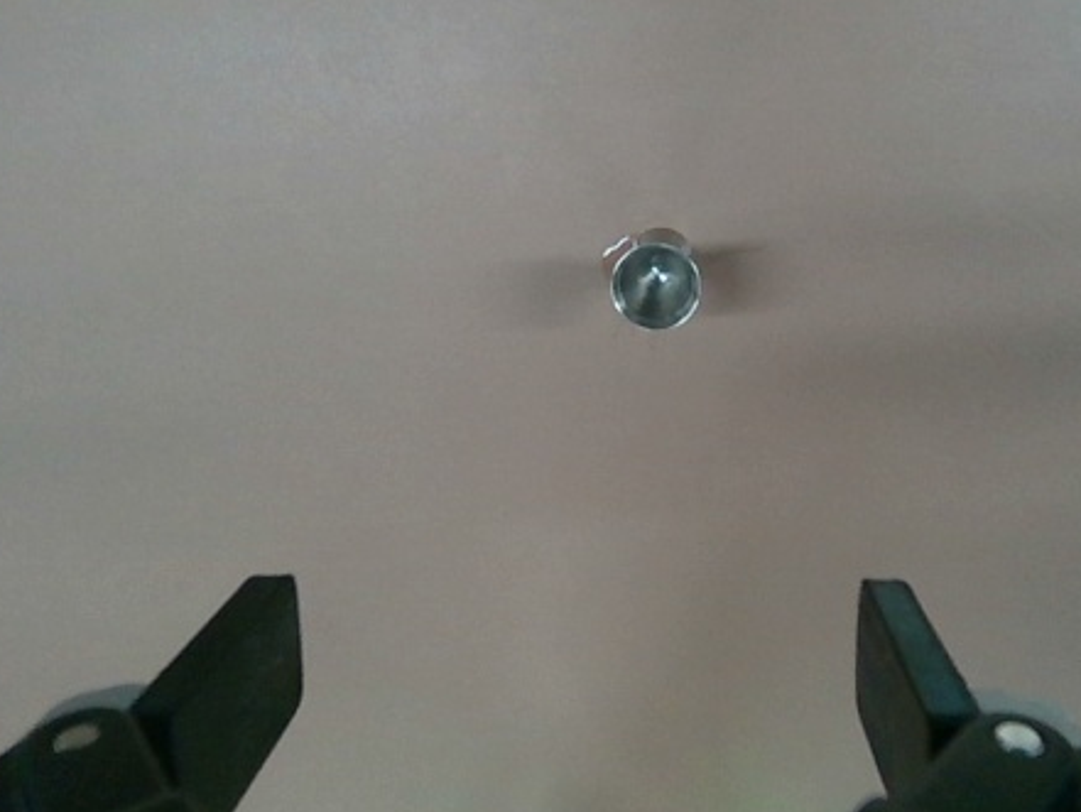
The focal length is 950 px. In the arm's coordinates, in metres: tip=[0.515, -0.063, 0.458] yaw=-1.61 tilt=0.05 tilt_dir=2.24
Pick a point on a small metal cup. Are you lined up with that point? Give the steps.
Small metal cup: pixel (655, 278)
Spot straight below the gripper: (649, 294)
Gap right in the picture ≈ 0.004 m
Gap up in the picture ≈ 0.010 m
Picture right, in the arm's axes = (cos(yaw), sin(yaw)) = (cos(-1.61), sin(-1.61)) = (-0.039, -0.999)
Picture up, in the arm's axes = (-sin(yaw), cos(yaw)) = (0.999, -0.039)
Move = gap right × picture right + gap up × picture up = 0.004 × (-0.039, -0.999) + 0.010 × (0.999, -0.039) = (0.010, -0.004) m
Goal = tip + move = (0.515, -0.063) + (0.010, -0.004) = (0.525, -0.067) m
Distance to move = √(0.010² + (-0.004)²) = 0.011 m
Lined up (within 0.02 m)? 0.011 < 0.02, so yes
